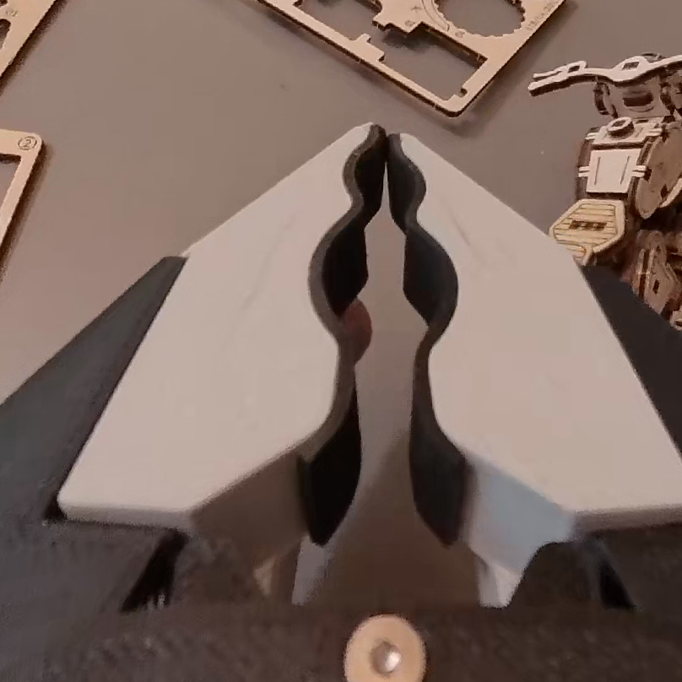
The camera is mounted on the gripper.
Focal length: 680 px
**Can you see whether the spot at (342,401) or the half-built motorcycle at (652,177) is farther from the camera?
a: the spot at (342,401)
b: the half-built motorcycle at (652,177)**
b

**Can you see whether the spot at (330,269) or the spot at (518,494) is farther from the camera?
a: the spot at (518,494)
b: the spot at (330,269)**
b

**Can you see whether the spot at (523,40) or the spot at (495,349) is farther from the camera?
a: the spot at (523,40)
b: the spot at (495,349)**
a

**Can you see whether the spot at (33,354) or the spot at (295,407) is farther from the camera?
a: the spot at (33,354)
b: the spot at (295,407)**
a

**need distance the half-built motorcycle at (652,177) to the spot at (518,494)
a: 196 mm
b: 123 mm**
b

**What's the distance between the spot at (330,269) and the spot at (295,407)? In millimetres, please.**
26 mm

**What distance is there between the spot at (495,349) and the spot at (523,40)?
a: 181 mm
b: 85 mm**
a

